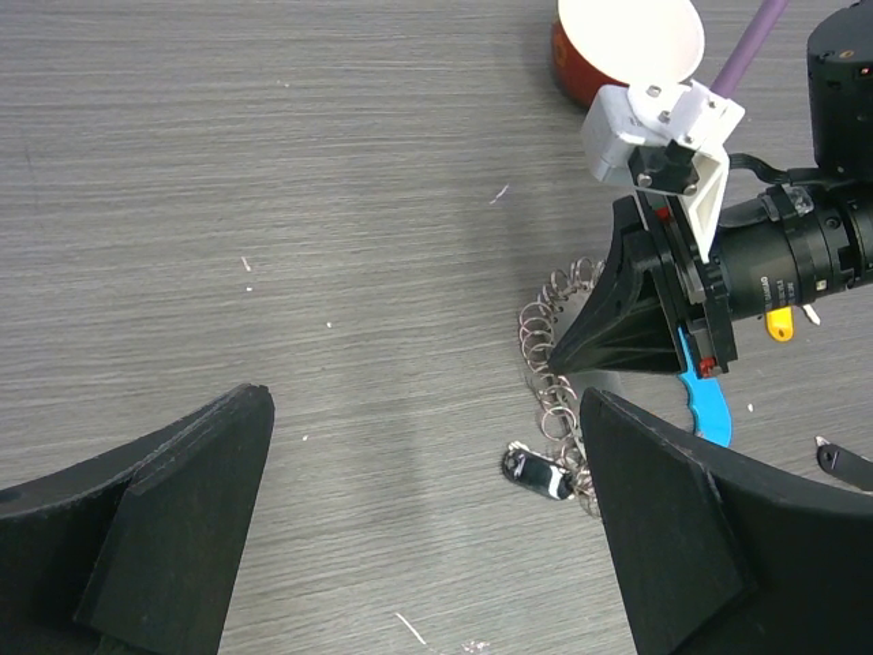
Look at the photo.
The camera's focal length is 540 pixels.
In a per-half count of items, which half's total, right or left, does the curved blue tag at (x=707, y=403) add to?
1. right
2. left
1
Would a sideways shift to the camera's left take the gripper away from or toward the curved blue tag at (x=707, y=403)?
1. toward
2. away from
2
